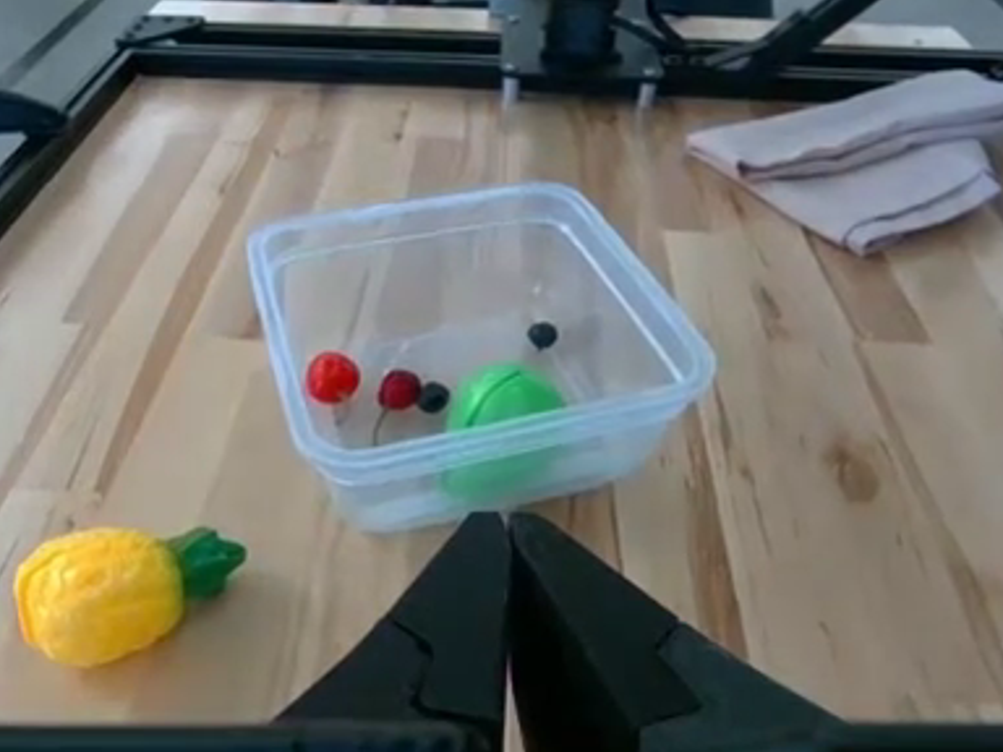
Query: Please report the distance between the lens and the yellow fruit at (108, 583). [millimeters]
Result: It's 290 mm away.
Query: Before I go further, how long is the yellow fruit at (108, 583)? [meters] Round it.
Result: I'd say 0.08 m.
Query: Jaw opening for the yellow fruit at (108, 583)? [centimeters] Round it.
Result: Around 4 cm across.
